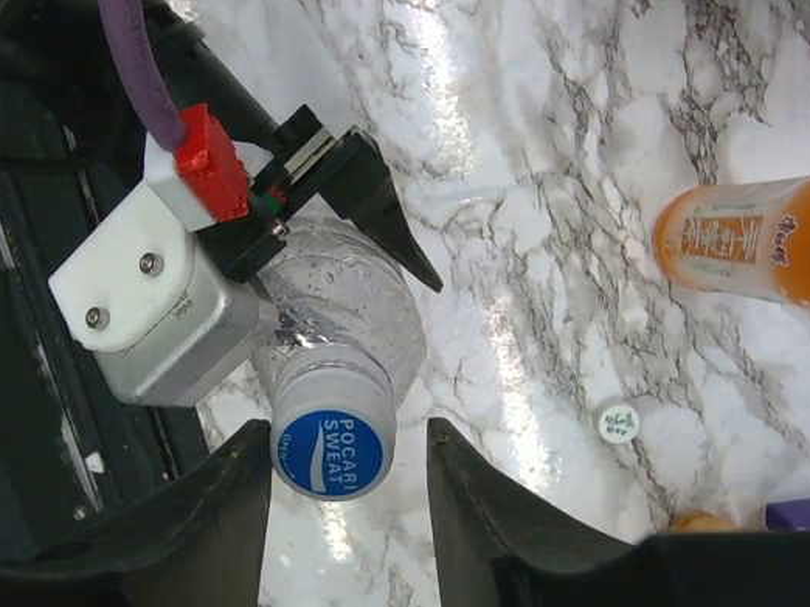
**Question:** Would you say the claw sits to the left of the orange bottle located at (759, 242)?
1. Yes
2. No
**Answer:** 1.

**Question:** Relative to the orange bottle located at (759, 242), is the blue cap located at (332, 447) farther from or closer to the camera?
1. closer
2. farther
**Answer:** 1.

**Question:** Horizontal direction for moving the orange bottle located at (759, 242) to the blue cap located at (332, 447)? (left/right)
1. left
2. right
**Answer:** 1.

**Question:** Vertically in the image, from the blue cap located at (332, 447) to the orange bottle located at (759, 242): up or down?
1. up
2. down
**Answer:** 1.

